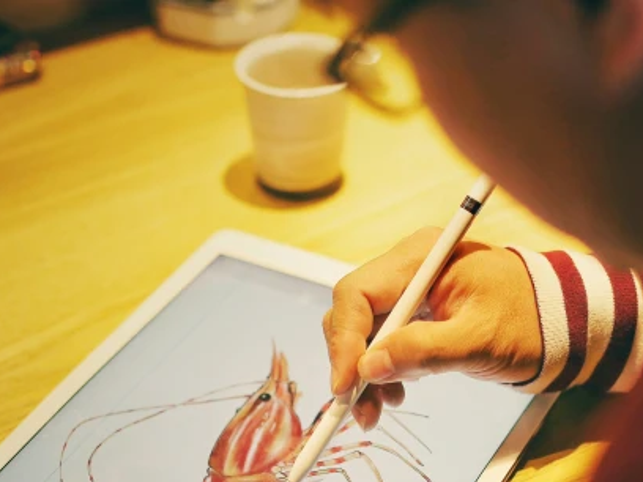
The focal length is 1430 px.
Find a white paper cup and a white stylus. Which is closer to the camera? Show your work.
White paper cup: at (293, 111), depth ≈ 77.6 cm
White stylus: at (390, 326), depth ≈ 65.9 cm
Compare the depths: 65.9 < 77.6
Closer: white stylus
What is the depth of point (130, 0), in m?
0.969
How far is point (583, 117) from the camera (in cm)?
48.0
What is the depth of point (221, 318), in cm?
72.3
